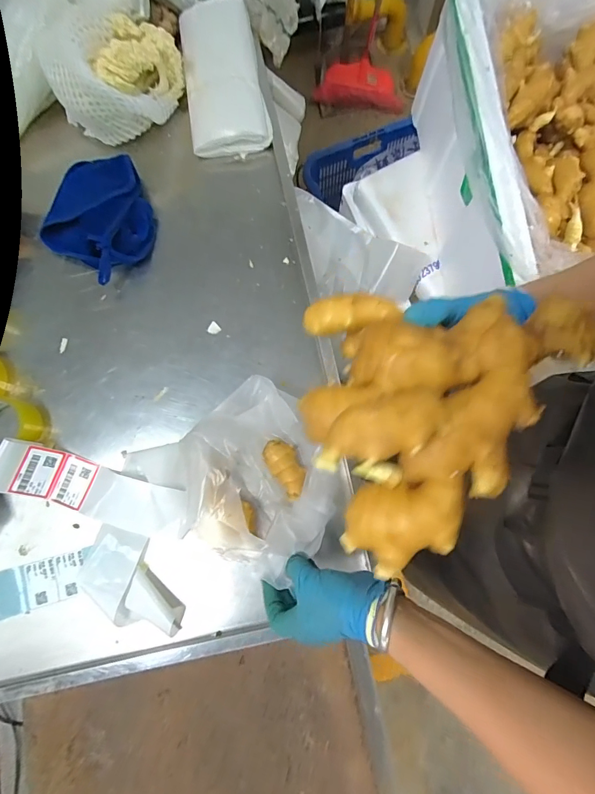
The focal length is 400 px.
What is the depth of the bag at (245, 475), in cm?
51.2
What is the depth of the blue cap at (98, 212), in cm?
64.1
